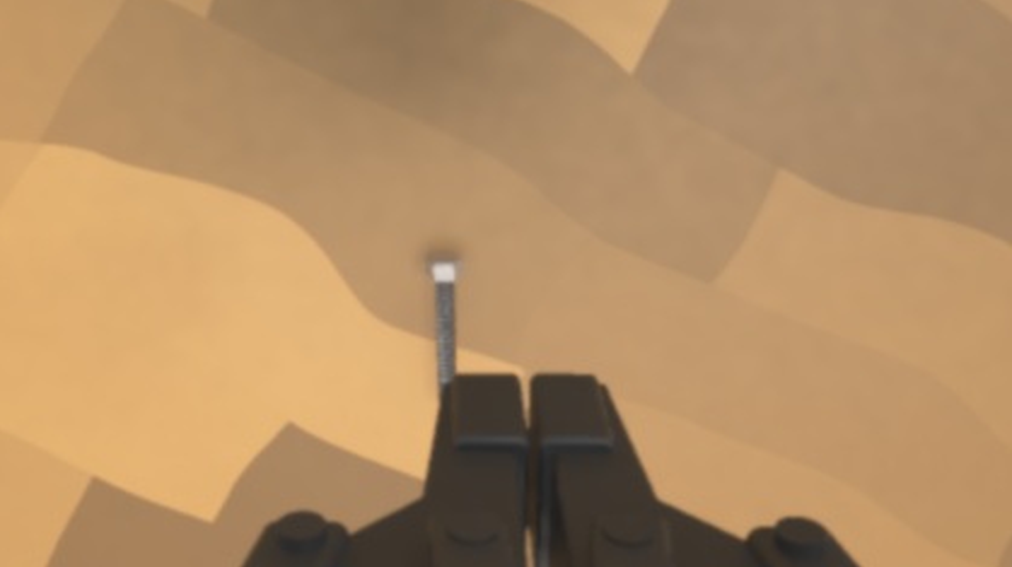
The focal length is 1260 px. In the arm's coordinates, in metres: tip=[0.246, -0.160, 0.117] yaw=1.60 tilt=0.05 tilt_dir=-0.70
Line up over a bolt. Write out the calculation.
Bolt: at (445, 310)
Spot straight below the gripper: (510, 183)
Gap right in the image: about -0.012 m
Gap up in the image: about -0.024 m
Image right, in the arm's axes = (cos(yaw), sin(yaw)) = (cos(1.60), sin(1.60)) = (-0.029, 1.000)
Image up, in the arm's axes = (-sin(yaw), cos(yaw)) = (-1.000, -0.029)
Move = gap right * image right + gap up * image up = -0.012 * (-0.029, 1.000) + (-0.024) * (-1.000, -0.029) = (0.024, -0.011) m
New position = tip + move = (0.246, -0.160) + (0.024, -0.011) = (0.270, -0.171) m
Length of the move = sqrt(0.024^2 + (-0.011)^2) = 0.026 m
Lined up before moving (within 0.02 m)? 0.026 >= 0.02, so no
